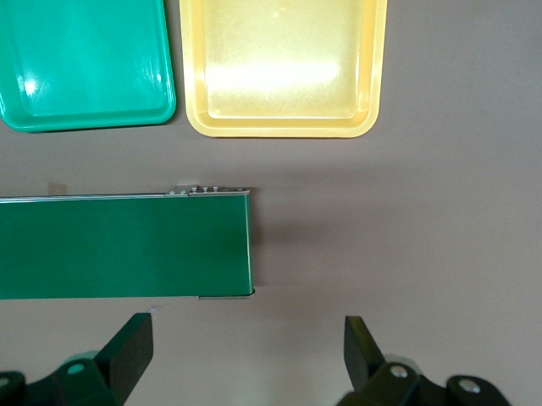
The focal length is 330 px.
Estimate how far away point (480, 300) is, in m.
0.549
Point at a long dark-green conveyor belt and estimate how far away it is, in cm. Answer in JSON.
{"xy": [128, 245], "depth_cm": 46.1}
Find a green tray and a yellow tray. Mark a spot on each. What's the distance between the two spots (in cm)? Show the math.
Green tray: at (85, 63), depth ≈ 46.2 cm
Yellow tray: at (279, 68), depth ≈ 46.0 cm
Difference across the image ≈ 27.6 cm
Depth difference = 46.2 − 46.0 = 0.2 cm
Straight-line distance = √(difference across the image² + depth difference²) = √(27.6² + 0.2²) = 27.6 cm
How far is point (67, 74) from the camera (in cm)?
46.6
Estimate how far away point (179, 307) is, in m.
0.563
